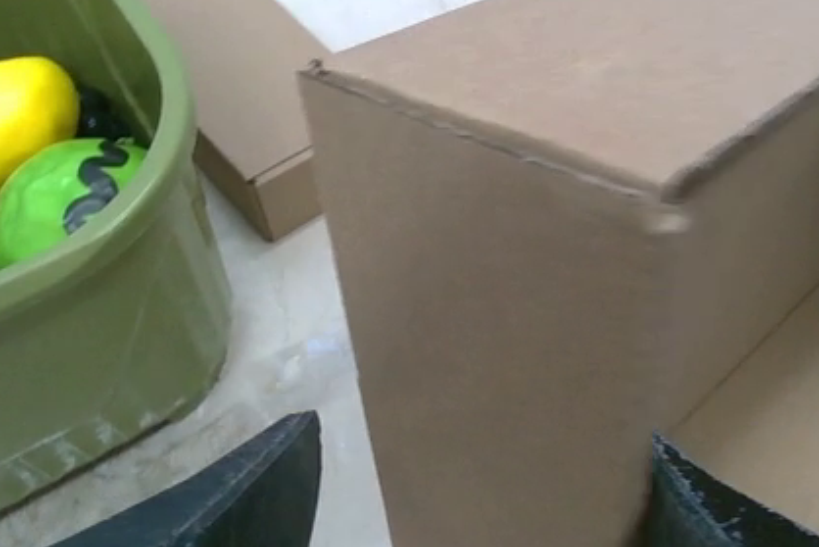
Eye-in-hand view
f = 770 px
Q1. Moving the box at <241, 44> the greatest distance sideways to touch a side border, which border, right or left, would it touch?
A1. right

Q2. If the robot turns its camera a little to the right, does the box at <241, 44> move toward the middle of the view?
A2. no

